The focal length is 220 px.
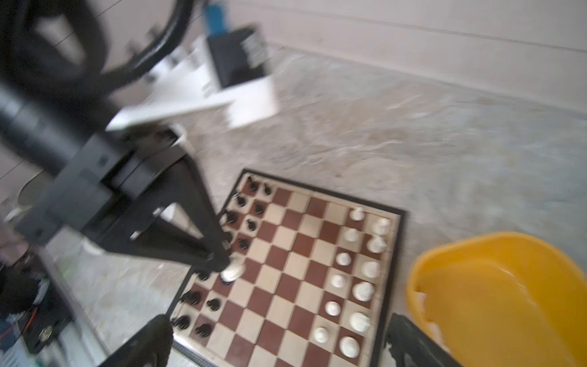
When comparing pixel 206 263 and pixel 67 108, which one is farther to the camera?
pixel 206 263

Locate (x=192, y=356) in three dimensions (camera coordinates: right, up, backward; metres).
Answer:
(-0.138, -0.221, -0.277)

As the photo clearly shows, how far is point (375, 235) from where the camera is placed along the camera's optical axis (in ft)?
1.086

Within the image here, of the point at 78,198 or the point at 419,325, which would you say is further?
the point at 419,325

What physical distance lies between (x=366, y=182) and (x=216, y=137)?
0.340m

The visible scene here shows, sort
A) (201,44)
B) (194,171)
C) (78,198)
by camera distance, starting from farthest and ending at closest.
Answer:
1. (194,171)
2. (201,44)
3. (78,198)

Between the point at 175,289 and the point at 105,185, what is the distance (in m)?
0.307

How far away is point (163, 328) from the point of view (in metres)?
0.075

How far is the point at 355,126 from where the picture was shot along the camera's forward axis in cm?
46.8

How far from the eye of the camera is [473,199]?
361 mm

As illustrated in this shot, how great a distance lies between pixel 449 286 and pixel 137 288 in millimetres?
480

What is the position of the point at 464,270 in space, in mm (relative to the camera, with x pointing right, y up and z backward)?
(230, -112, -309)

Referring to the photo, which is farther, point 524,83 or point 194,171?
point 524,83

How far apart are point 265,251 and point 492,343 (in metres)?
0.299

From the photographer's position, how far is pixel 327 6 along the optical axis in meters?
0.545

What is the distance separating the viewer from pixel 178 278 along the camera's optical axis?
351 millimetres

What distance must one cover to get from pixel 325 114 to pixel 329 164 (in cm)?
12.4

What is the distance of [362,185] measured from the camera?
39.6 cm

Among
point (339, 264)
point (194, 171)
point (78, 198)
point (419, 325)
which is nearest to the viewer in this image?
point (78, 198)

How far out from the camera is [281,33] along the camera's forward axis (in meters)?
0.661

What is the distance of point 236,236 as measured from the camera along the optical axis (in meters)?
0.358

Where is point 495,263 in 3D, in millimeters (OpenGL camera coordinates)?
(265, -99, -306)

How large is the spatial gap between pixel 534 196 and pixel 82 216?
52.1 centimetres
